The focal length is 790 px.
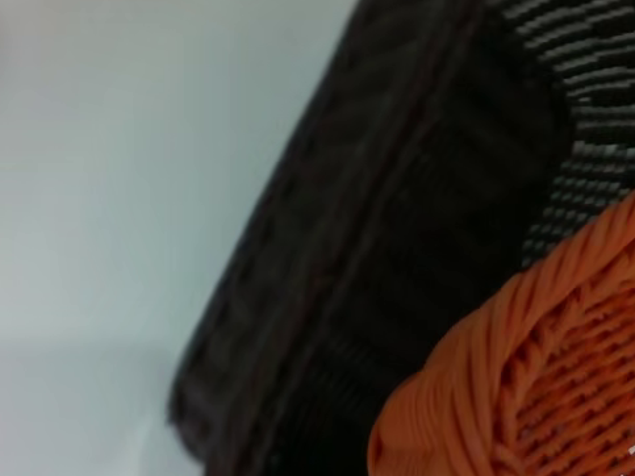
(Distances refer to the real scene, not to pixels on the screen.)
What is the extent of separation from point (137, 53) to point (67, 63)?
2.7 centimetres

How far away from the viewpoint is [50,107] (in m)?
0.288

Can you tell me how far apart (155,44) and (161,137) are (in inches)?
1.37

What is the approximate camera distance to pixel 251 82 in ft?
1.090

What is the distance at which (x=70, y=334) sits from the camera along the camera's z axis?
30.0 centimetres

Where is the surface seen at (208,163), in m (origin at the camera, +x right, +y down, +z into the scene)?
(-0.044, -0.030, 0.325)

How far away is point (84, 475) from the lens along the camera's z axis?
30.9 cm

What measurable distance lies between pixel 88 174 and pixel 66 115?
22mm

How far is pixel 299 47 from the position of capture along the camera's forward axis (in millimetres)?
344

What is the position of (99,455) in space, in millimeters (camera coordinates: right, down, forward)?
(-85, 85, 311)

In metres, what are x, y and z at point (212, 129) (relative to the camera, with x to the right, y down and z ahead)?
(-0.042, -0.044, 0.324)

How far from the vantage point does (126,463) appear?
0.318m

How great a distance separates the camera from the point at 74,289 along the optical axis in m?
0.299

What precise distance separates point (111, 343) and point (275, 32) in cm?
14.3

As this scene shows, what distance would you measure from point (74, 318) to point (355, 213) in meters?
0.120

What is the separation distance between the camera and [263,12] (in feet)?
1.091

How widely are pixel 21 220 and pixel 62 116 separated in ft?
0.130

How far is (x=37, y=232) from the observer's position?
11.41 inches

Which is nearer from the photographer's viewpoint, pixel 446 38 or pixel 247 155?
pixel 446 38
